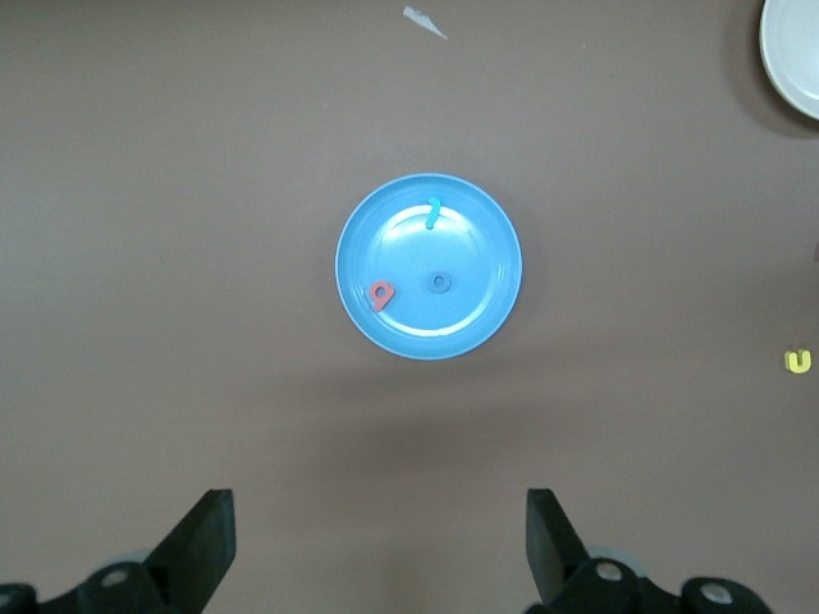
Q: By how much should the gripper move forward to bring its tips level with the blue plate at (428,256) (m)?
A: 0.39 m ahead.
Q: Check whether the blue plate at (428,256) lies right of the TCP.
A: yes
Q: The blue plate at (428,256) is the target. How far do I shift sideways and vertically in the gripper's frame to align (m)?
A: You'd move 0.03 m right and 0.09 m up.
